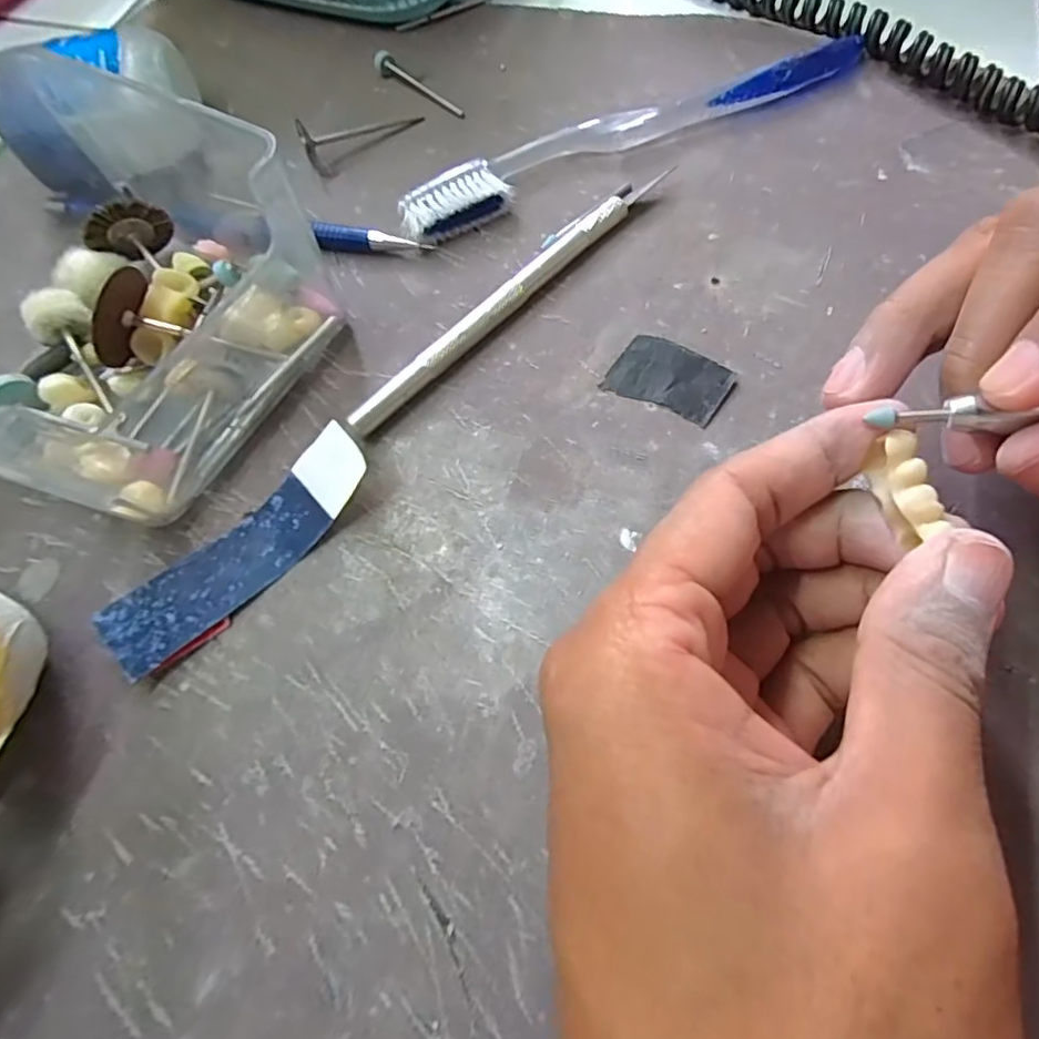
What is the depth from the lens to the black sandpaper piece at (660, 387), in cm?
18.7
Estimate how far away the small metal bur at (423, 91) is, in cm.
24.7
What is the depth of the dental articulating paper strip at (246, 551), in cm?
16.2
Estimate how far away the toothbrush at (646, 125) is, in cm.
22.9
